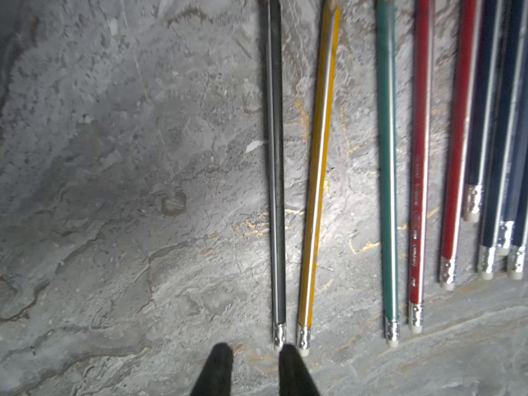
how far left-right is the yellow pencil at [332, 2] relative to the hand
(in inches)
right by 1.2
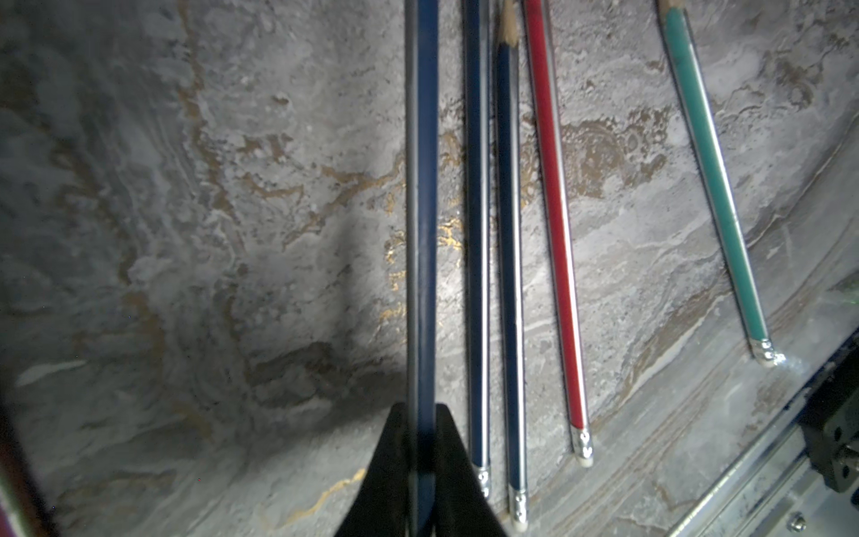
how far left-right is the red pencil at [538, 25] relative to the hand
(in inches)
right by 1.4
